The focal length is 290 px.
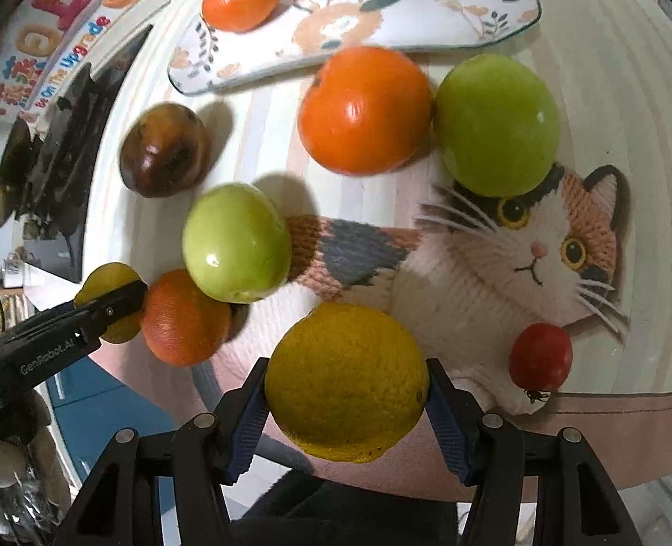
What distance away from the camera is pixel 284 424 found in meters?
0.09

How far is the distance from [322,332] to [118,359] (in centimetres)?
26.9

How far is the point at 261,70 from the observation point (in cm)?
13.4

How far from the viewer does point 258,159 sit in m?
0.17

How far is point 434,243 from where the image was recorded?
0.13m

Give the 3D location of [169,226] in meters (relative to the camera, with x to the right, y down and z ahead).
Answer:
(-0.127, -0.037, 0.193)

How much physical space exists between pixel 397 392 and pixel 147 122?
191 mm

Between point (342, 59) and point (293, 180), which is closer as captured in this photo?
point (342, 59)

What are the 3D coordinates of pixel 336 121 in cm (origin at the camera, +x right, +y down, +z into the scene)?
(0.0, -5.6, 9.6)

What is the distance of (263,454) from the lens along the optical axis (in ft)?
0.54

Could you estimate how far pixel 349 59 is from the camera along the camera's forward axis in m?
0.09

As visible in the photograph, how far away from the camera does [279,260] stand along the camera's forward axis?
0.415ft

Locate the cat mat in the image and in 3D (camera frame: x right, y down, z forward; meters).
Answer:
(513,271), at (0.083, -0.002, 0.118)

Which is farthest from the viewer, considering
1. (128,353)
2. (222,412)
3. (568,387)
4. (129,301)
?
(128,353)

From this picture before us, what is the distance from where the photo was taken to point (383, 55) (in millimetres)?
90

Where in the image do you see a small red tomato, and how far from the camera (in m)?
(541, 357), 0.092 m

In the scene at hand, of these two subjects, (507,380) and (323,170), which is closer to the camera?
(507,380)

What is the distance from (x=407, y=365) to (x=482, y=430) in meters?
0.03

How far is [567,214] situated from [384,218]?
0.10m
